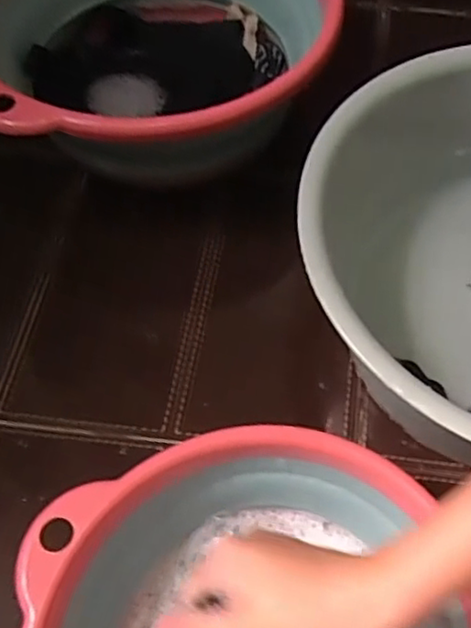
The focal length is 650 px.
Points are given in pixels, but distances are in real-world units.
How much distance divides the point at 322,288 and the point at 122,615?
0.853 ft

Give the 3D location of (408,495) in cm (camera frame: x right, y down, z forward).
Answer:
(11.2, 11.8, 40.8)

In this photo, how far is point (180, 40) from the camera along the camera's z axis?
0.728m

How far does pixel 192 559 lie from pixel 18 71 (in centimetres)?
51.1

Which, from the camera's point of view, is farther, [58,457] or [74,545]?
[58,457]

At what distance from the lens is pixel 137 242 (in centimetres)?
74.9

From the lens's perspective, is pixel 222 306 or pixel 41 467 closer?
pixel 41 467

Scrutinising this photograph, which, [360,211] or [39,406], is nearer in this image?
[360,211]

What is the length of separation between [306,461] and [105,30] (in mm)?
541

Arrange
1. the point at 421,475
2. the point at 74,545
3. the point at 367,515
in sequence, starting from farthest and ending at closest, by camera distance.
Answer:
1. the point at 421,475
2. the point at 367,515
3. the point at 74,545

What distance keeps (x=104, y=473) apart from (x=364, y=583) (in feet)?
0.940

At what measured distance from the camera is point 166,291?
0.784 m

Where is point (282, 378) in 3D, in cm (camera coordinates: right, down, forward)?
(6.4, 8.6, 85.4)

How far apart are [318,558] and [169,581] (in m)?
0.179

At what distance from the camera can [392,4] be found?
0.813 m

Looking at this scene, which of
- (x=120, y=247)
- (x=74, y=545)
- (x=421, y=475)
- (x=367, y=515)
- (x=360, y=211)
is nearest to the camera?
(x=74, y=545)

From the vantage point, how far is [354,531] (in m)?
0.450

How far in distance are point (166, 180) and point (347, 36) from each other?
0.308 metres

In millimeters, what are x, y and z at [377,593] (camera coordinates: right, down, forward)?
(64, 125, 281)

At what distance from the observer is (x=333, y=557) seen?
311mm

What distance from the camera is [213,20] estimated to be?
29.49 inches

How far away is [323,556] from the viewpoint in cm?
31.4

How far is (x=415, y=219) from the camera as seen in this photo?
0.625 m
